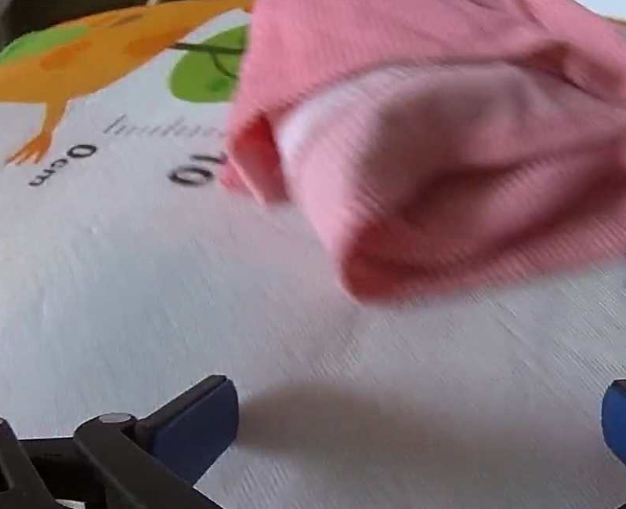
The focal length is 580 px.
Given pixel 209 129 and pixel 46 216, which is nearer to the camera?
pixel 46 216

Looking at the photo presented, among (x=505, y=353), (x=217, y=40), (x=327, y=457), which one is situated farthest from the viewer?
(x=217, y=40)

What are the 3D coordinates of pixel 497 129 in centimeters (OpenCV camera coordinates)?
(6.5, -4.5, 20.1)

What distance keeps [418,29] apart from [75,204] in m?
0.180

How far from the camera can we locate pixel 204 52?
400 mm

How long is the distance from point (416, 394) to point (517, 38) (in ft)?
0.474

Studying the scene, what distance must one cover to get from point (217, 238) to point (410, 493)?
12.8 cm

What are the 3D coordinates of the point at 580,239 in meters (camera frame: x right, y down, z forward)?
(0.100, -0.006, 0.207)

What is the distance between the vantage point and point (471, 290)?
19.7 centimetres

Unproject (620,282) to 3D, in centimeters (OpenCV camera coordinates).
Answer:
(11.0, 1.1, 19.2)

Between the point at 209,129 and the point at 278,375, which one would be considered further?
the point at 209,129

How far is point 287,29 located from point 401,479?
0.633ft

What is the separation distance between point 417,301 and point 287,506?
8.3 cm

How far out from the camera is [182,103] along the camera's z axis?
1.144ft

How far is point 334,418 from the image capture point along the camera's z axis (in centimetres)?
16.4

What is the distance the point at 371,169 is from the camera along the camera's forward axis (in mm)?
183

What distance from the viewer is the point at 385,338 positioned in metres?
0.184

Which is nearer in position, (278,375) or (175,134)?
(278,375)

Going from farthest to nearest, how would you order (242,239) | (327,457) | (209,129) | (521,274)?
(209,129)
(242,239)
(521,274)
(327,457)

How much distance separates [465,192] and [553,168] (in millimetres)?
36

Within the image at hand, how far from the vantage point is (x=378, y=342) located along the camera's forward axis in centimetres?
18.4

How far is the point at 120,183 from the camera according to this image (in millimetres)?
285

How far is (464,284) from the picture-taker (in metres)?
0.196
